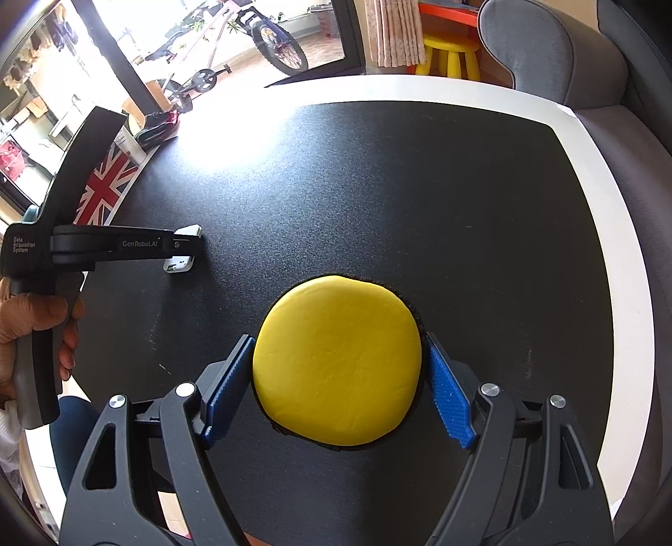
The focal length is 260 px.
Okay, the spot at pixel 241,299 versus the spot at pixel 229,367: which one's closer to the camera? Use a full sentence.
Looking at the spot at pixel 241,299 and the spot at pixel 229,367, the camera sits closer to the spot at pixel 229,367.
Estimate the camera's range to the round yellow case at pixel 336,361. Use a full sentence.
The range from the camera to the round yellow case at pixel 336,361 is 9.3 cm.
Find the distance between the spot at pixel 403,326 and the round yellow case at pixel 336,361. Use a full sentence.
From the spot at pixel 403,326 to the round yellow case at pixel 336,361 it is 2.9 cm.
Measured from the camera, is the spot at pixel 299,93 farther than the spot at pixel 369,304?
yes
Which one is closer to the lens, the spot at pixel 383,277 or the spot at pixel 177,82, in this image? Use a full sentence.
The spot at pixel 383,277 and the spot at pixel 177,82 differ in depth, and the closer of them is the spot at pixel 383,277.
